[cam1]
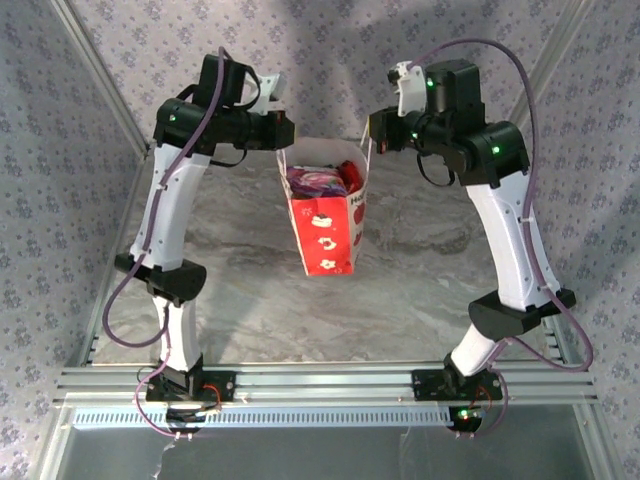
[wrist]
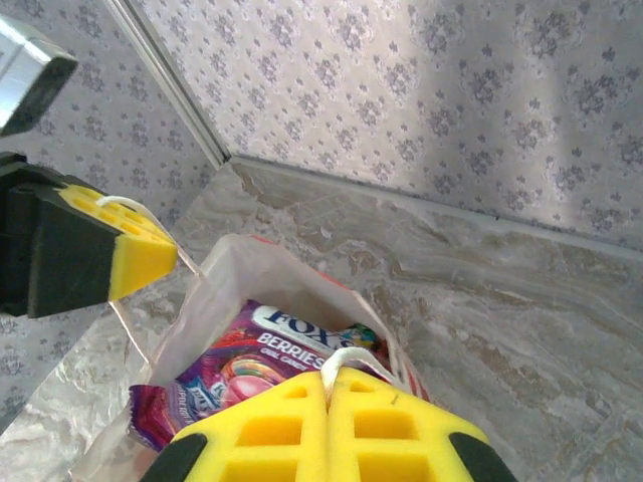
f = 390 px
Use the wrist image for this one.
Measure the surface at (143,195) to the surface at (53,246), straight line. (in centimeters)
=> 70.6
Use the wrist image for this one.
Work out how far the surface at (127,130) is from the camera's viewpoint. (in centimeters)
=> 75.6
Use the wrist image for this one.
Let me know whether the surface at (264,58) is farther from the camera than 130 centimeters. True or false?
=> False
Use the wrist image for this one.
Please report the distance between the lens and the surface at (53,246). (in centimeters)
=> 17.3
